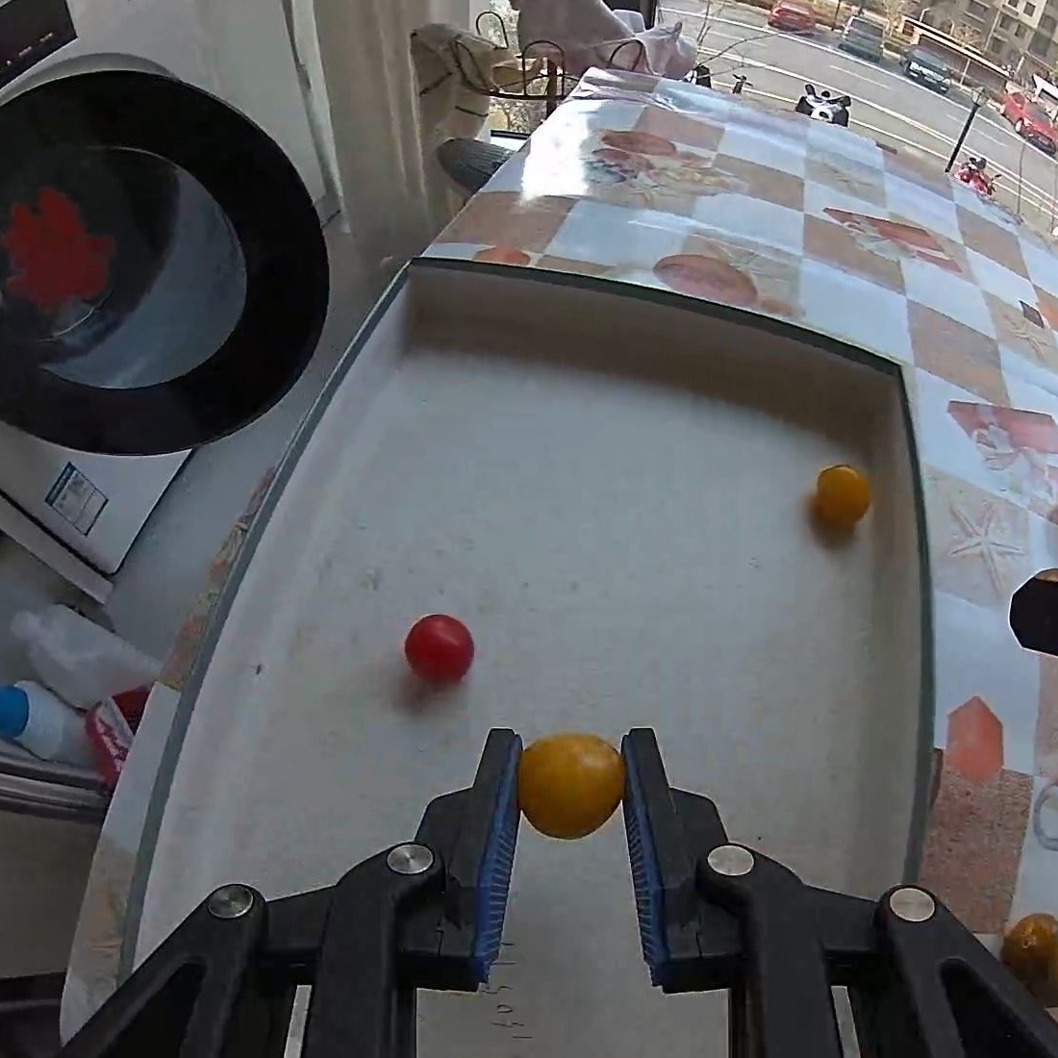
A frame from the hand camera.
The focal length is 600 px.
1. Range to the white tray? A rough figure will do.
22 cm
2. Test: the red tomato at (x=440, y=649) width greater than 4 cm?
No
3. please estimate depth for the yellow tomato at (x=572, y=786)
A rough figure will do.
10 cm
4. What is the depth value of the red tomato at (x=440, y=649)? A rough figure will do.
16 cm
